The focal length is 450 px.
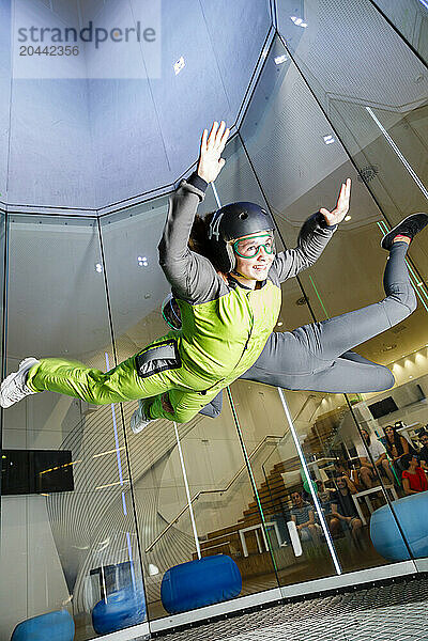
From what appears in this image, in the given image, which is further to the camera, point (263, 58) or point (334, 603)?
point (263, 58)

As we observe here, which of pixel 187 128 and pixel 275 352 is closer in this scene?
pixel 275 352

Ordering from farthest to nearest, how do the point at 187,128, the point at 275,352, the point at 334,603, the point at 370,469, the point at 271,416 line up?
the point at 187,128 > the point at 271,416 > the point at 370,469 > the point at 334,603 > the point at 275,352

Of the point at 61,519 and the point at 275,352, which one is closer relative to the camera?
the point at 275,352

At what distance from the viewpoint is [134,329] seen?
4.78 meters

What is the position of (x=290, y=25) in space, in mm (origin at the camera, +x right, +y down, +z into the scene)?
(678, -2620, 3959)

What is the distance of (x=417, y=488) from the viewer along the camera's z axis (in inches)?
119

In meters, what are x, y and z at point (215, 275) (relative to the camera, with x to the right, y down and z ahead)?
(0.01, -0.17, 1.63)

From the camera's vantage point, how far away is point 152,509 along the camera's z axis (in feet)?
13.3

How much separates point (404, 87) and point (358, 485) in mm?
2762

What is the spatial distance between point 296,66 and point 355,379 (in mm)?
3168

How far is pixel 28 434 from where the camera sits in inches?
159

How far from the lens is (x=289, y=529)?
3785 millimetres

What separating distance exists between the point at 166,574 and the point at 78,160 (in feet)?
14.8

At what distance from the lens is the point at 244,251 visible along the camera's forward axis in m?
1.69

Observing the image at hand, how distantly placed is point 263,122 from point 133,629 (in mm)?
4702

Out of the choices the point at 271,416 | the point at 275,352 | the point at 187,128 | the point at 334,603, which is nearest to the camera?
the point at 275,352

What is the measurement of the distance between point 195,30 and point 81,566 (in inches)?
212

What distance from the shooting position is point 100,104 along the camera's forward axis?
17.9 ft

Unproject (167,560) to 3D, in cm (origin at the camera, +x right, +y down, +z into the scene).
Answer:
(-41, 210, 390)

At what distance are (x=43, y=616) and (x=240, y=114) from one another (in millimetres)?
4840

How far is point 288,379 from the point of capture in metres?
2.02

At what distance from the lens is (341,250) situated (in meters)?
3.60
